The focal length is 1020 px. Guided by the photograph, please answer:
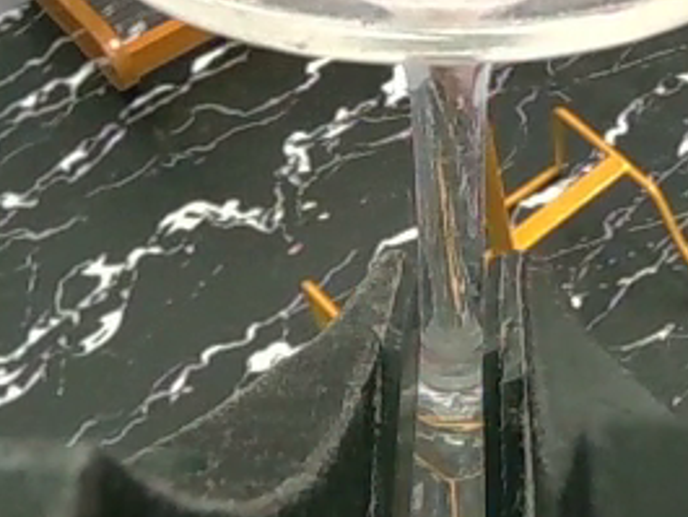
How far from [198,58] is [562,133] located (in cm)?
23.8

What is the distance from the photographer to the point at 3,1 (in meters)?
0.74

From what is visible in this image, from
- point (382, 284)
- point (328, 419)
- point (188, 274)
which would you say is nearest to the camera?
point (328, 419)

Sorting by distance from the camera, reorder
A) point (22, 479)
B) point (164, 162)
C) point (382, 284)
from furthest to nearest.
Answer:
point (164, 162)
point (382, 284)
point (22, 479)

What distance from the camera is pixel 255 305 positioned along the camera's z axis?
0.52 meters

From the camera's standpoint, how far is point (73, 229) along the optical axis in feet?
1.90

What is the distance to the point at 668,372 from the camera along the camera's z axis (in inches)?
17.76

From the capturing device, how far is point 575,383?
92 mm

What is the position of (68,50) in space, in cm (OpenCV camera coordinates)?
(-17.2, -13.3, 67.5)

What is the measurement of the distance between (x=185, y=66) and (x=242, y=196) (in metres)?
0.12

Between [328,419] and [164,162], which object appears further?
[164,162]

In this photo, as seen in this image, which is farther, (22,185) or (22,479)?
(22,185)

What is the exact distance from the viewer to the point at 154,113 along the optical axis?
2.048ft

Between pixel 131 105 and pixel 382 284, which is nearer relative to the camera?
pixel 382 284

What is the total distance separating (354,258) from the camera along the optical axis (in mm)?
527

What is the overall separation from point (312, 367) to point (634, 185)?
44.7 centimetres

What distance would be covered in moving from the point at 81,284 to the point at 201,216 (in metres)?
0.07

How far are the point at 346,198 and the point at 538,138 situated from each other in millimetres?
109

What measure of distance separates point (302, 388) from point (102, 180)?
1.715 ft

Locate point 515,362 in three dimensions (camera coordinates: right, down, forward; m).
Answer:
(0.017, 0.010, 0.101)

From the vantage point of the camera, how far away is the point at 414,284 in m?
0.13

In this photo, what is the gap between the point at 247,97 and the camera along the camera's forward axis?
0.62 metres

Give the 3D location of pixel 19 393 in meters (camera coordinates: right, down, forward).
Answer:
(-0.151, 0.062, 0.523)
